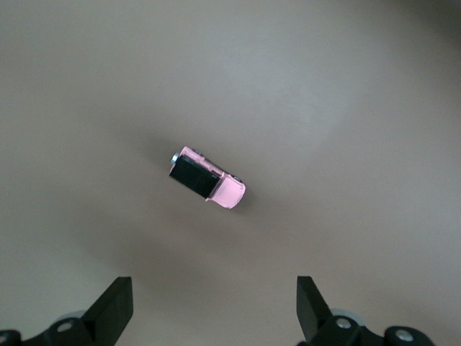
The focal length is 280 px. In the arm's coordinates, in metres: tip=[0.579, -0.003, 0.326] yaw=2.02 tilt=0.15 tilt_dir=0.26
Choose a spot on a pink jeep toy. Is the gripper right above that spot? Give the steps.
Pink jeep toy: pixel (221, 187)
Where the gripper would land: (231, 167)
Offset right in the image ≈ -0.015 m
Offset up in the image ≈ -0.025 m
Image right, in the arm's axes = (cos(yaw), sin(yaw)) = (cos(2.02), sin(2.02)) = (-0.434, 0.901)
Image up, in the arm's axes = (-sin(yaw), cos(yaw)) = (-0.901, -0.434)
Move = offset right × image right + offset up × image up = -0.015 × (-0.434, 0.901) + (-0.025) × (-0.901, -0.434) = (0.029, -0.003) m
Target = tip + move = (0.579, -0.003) + (0.029, -0.003) = (0.608, -0.006) m
Distance to move = √(0.029² + (-0.003)²) = 0.029 m
Lined up (within 0.02 m)? 0.029 ≥ 0.02, so no
